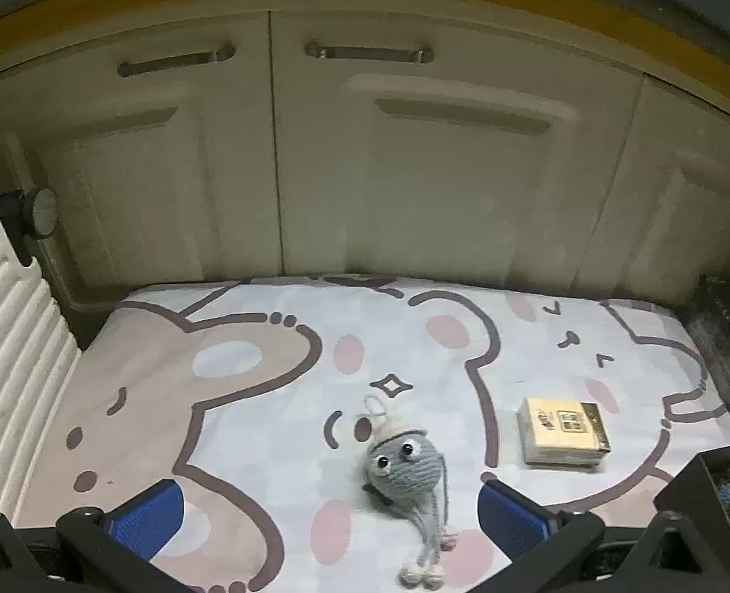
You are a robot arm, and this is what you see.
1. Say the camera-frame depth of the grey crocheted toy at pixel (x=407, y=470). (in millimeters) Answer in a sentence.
The distance from the camera to the grey crocheted toy at pixel (x=407, y=470) is 279 mm.
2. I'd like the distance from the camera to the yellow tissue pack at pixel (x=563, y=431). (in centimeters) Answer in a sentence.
The yellow tissue pack at pixel (x=563, y=431) lies at roughly 33.1 cm from the camera.
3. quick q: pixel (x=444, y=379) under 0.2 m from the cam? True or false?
false
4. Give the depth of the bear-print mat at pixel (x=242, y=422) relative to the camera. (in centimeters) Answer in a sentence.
The estimated depth of the bear-print mat at pixel (x=242, y=422) from the camera is 35.1 cm.
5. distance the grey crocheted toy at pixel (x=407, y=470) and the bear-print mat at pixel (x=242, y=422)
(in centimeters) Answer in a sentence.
The grey crocheted toy at pixel (x=407, y=470) and the bear-print mat at pixel (x=242, y=422) sit about 15.0 cm from each other.
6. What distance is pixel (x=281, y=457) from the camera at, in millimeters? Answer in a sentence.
From where the picture was taken, pixel (x=281, y=457) is about 327 mm away.
